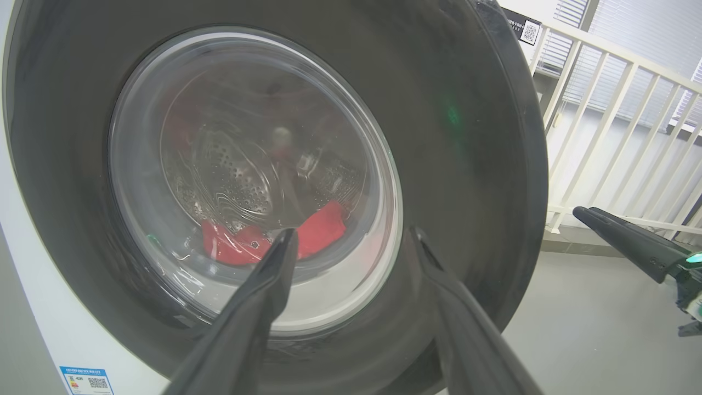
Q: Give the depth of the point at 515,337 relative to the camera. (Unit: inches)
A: 30.3 inches
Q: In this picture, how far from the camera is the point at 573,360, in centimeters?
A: 72.1 centimeters
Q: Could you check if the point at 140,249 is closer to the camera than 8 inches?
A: no
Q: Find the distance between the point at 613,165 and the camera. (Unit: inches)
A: 52.0 inches
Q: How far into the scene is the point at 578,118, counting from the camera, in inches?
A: 47.6 inches
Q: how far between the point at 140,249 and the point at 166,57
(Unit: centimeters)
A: 22.4 centimeters
